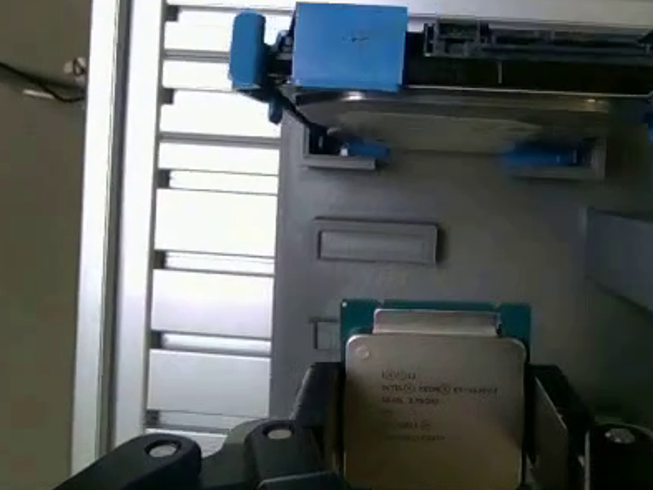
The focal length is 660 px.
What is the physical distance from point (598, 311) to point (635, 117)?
15.0 centimetres

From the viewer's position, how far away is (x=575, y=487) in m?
0.108

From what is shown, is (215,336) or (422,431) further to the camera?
(215,336)

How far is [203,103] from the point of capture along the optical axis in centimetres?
31.4

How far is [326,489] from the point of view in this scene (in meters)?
0.087

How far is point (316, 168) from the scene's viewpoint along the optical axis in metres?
0.298

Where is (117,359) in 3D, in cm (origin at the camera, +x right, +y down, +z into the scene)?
(-10.0, 5.5, 32.9)

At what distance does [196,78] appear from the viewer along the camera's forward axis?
311 millimetres

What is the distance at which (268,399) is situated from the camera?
1.043ft

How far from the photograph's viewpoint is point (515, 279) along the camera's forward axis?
293mm

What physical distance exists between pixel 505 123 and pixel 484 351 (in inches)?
3.01

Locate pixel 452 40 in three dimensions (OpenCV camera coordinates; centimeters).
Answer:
(2.9, -4.8, 14.7)

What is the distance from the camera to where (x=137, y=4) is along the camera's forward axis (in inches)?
12.27

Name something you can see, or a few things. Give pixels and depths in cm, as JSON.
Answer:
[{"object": "cpu", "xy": [432, 411], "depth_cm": 13.8}]

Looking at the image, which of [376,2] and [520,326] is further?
[376,2]

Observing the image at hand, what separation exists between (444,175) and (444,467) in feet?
0.575

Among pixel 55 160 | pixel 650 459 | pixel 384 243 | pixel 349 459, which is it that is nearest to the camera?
pixel 650 459

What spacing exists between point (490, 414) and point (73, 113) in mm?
1119
